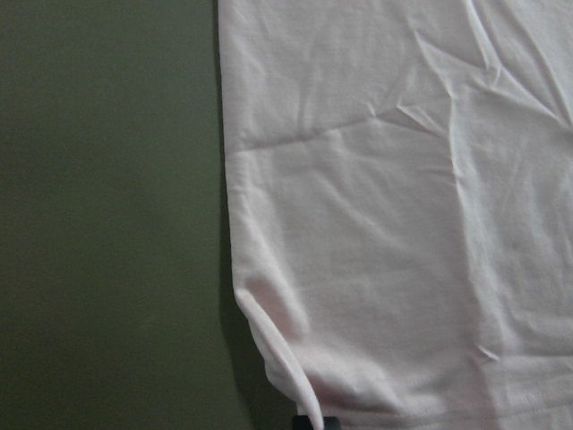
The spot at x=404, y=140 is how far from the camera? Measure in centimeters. around 19.0 centimeters
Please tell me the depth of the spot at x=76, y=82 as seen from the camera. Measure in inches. around 6.6 inches
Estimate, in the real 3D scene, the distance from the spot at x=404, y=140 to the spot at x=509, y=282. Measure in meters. around 0.081 meters
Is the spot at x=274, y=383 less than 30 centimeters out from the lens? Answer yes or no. yes
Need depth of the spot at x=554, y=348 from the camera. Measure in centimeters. around 18.8 centimeters
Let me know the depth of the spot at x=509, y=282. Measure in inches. around 7.4 inches
